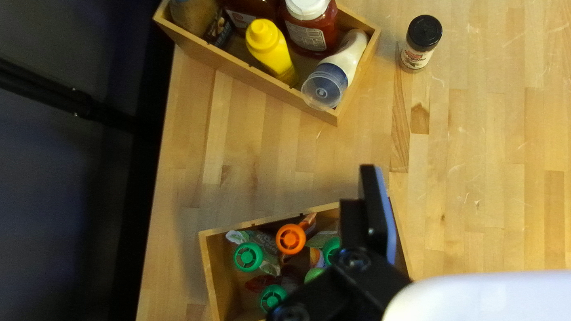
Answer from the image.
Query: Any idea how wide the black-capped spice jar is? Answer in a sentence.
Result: The black-capped spice jar measures 0.040 m across.
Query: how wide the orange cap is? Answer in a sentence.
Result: Side to side, the width of the orange cap is about 0.032 m.
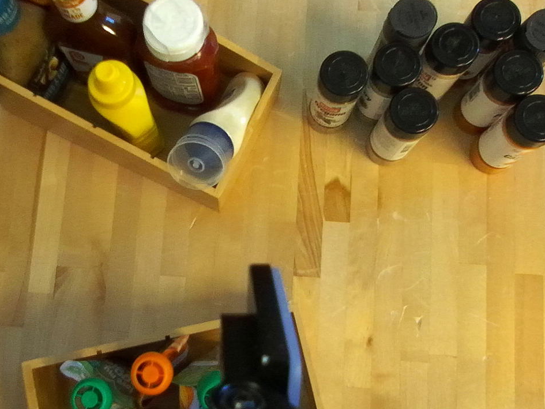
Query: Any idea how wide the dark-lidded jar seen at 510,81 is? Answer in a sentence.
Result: The dark-lidded jar seen at 510,81 measures 0.040 m across.
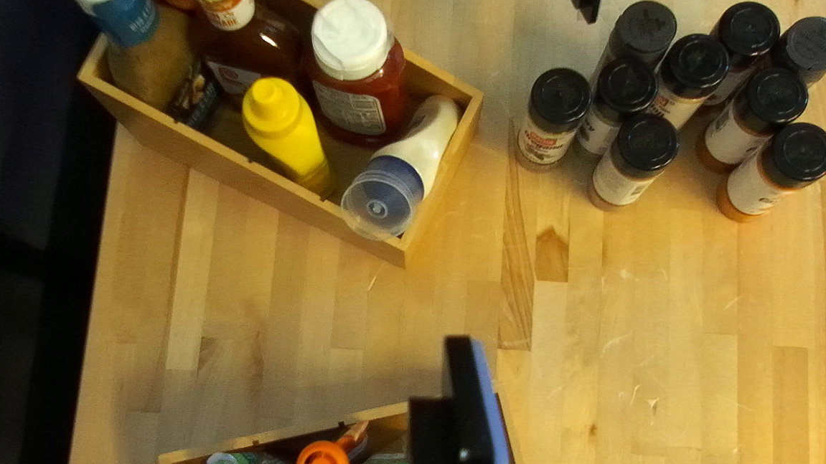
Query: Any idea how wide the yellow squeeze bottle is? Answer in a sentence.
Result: The yellow squeeze bottle measures 0.040 m across.
